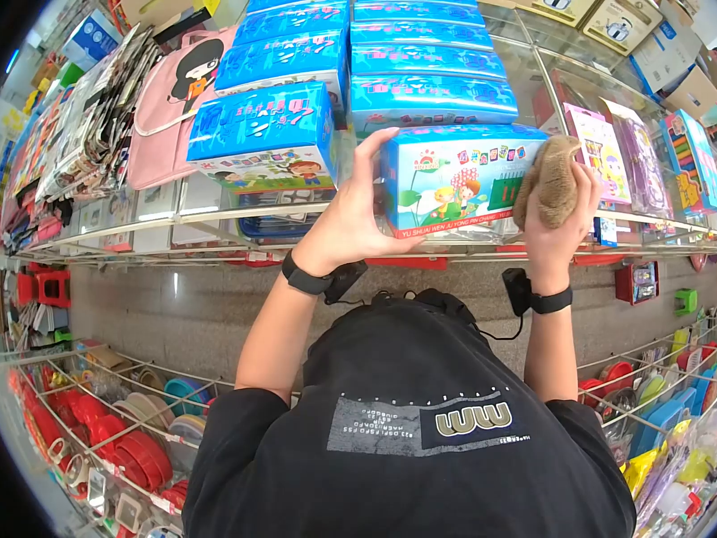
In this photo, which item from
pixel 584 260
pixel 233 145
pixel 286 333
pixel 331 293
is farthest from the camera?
pixel 584 260

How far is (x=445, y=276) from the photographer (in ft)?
4.949

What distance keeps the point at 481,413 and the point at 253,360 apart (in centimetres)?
28.6

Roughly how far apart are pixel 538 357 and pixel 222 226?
31.72 inches

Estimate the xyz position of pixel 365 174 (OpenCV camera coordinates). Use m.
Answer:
(0.005, -0.090, 0.252)

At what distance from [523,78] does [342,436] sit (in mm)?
1129

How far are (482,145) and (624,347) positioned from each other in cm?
236.6

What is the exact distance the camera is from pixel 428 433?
192 millimetres

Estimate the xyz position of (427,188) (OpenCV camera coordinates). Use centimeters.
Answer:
(6.6, -7.8, 25.6)

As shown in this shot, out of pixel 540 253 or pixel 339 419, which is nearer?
pixel 339 419

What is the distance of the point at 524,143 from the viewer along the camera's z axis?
244 mm

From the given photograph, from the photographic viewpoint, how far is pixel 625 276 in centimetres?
130.9

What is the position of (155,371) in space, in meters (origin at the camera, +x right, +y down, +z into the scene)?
(-1.450, 0.719, 1.460)

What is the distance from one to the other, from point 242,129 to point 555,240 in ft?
1.183

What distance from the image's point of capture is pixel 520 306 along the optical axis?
0.347 m

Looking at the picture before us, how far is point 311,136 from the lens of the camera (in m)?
0.240

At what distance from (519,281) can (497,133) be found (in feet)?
0.639

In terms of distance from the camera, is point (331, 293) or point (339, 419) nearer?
point (339, 419)

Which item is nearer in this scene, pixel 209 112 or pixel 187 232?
pixel 209 112

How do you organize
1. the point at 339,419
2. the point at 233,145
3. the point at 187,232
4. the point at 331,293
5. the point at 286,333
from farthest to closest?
the point at 187,232, the point at 331,293, the point at 286,333, the point at 233,145, the point at 339,419

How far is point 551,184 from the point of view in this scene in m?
0.225

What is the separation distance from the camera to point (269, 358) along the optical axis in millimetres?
329

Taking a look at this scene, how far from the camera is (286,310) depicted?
31.6cm
